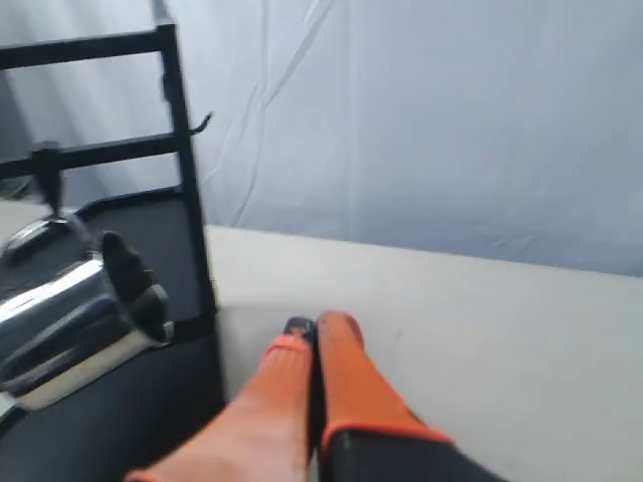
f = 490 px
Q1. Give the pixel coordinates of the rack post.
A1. (192, 201)

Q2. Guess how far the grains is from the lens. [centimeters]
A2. I'd need a view that shows the grains, and this one doesn't.

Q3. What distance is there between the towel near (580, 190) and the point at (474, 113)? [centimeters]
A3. The camera can't see the towel from here.

